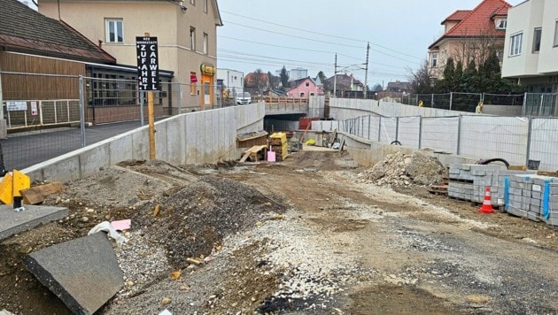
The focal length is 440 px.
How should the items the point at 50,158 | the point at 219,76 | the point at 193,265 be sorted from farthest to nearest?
the point at 219,76
the point at 50,158
the point at 193,265

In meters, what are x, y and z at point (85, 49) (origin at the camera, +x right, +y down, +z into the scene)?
(-10.90, -6.06, 24.50)

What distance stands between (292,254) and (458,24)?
1922 inches

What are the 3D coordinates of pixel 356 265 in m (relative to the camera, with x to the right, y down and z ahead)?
(1.01, 1.40, 5.65)

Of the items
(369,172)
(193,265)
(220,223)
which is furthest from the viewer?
(369,172)

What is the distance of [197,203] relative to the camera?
8.10 meters

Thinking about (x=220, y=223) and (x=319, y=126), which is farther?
(x=319, y=126)

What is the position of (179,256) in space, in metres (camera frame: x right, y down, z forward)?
(-1.57, 1.56, 6.87)

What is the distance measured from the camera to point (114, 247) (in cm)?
674

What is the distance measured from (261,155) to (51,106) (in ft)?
49.3

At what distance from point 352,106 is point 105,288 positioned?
51.7 metres

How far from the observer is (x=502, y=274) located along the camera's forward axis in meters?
5.50

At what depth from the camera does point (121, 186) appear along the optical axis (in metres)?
8.75

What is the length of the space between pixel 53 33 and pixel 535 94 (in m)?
25.0

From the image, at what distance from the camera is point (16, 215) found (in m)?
6.63

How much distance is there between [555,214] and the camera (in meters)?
8.53

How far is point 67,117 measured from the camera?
15117 millimetres

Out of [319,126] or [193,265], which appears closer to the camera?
[193,265]

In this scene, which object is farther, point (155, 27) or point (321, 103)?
point (321, 103)

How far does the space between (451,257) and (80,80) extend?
8497 mm

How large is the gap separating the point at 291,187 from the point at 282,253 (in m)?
7.50

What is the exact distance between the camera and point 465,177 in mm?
11328

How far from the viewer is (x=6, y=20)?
739 inches
